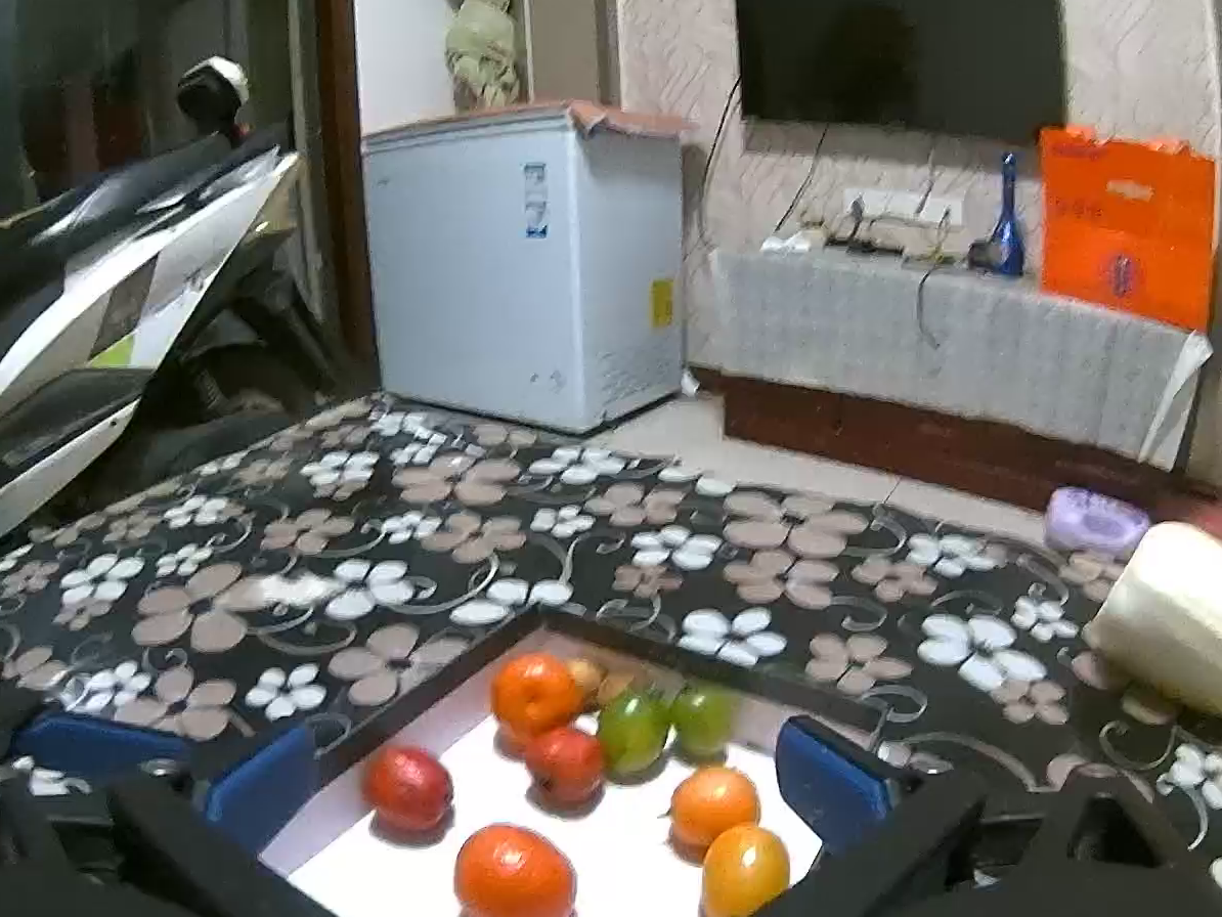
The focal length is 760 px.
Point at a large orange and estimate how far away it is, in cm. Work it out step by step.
Position in the image: (536, 693)
Opposite edges: (494, 714), (572, 675)
Size in pixels = sqrt((572 - 494)**2 + (714 - 675)**2) = 87 px
True size ~ 3.7 cm
Distance from the camera = focal length * true size / size in pixels = 760 * 3.7 / 87 = 32.3 cm
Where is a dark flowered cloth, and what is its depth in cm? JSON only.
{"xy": [309, 572], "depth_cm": 48.7}
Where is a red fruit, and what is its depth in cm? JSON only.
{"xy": [406, 785], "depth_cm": 27.2}
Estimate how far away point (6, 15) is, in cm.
126.0
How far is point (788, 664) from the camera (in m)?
0.374
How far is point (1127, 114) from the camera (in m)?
1.257
